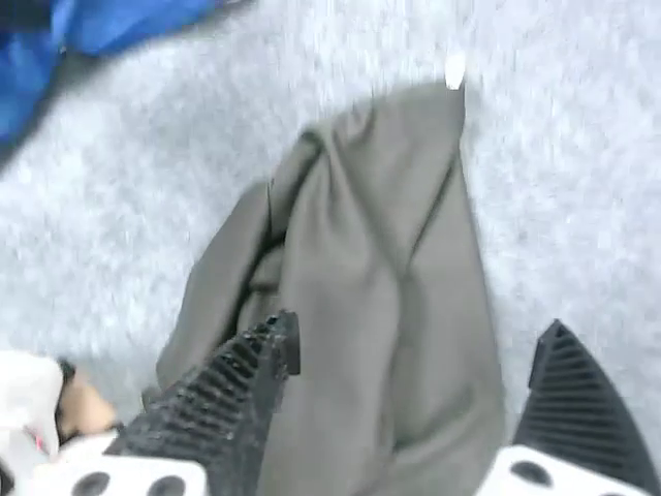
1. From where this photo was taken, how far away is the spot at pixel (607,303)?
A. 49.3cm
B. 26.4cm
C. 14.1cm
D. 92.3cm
B. 26.4cm
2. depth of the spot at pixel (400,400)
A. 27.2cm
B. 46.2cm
A. 27.2cm
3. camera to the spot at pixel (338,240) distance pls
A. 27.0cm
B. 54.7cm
A. 27.0cm
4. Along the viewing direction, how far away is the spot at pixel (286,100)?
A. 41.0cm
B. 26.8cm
B. 26.8cm
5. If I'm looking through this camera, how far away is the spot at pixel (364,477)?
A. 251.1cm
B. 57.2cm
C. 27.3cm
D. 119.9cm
C. 27.3cm
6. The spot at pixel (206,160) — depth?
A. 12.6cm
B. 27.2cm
B. 27.2cm
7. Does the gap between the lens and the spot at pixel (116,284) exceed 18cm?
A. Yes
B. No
A. Yes
